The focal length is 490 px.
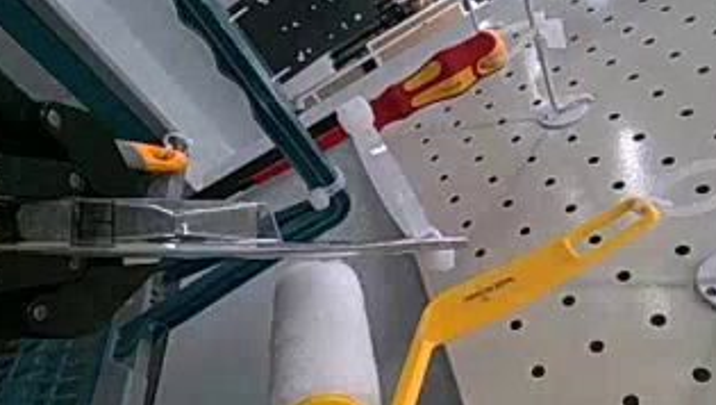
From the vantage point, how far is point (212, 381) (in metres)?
0.392

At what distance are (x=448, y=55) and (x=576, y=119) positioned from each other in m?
0.102

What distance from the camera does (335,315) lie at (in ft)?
0.634

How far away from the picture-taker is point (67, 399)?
21.2cm

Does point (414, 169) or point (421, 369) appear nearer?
point (421, 369)

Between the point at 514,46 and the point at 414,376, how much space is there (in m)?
0.365

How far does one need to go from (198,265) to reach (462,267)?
15.3 cm

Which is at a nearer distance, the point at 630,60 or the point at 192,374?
the point at 630,60

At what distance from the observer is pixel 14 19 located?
28.7 cm

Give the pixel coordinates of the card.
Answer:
(217, 233)

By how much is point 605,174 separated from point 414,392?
19.7 cm

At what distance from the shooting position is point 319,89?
5.067 m

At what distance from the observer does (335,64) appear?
507.8 centimetres

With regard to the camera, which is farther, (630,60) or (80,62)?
(630,60)

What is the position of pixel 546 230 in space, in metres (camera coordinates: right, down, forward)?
(0.110, 0.017, 0.285)

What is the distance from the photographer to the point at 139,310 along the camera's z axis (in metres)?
0.230

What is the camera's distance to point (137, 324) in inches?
8.73

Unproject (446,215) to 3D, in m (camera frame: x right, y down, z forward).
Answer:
(0.061, 0.009, 0.339)
